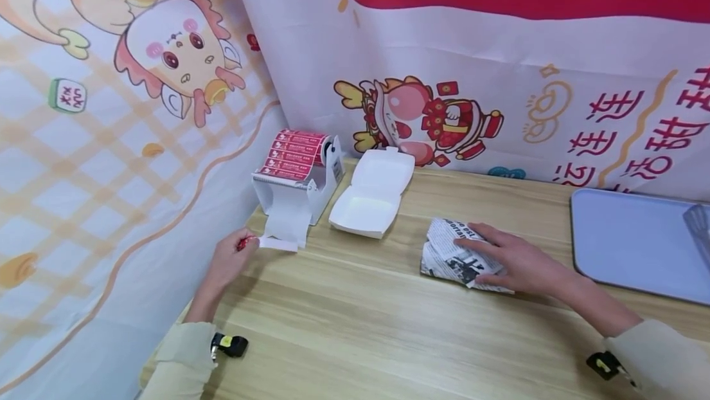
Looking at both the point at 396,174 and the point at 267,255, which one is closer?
the point at 267,255

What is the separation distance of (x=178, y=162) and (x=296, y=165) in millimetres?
205

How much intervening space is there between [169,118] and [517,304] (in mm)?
651

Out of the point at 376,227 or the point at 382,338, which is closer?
the point at 382,338

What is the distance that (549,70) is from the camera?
1.555 feet

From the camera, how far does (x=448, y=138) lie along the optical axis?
660mm

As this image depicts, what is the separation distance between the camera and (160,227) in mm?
540

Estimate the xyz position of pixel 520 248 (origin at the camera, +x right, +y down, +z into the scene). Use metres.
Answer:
(0.245, 0.080, 0.449)

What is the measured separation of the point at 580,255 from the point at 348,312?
1.362ft

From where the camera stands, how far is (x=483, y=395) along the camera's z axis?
16.27 inches

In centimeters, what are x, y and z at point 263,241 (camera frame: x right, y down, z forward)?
(-16.8, 8.6, 57.6)

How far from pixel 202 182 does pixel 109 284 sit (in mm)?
229

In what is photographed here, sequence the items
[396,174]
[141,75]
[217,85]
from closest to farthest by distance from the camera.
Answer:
1. [141,75]
2. [217,85]
3. [396,174]

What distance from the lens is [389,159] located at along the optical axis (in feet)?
2.30

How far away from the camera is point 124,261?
0.51 m

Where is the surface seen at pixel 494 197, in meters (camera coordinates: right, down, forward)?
(0.298, -0.006, 0.651)

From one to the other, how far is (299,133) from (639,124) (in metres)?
0.61

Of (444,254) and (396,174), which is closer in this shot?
(444,254)

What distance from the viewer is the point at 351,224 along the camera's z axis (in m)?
0.60

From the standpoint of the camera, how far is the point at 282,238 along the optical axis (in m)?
0.63

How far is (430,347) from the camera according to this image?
468mm

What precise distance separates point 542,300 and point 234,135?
0.65m

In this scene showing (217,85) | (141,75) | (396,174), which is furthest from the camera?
(396,174)
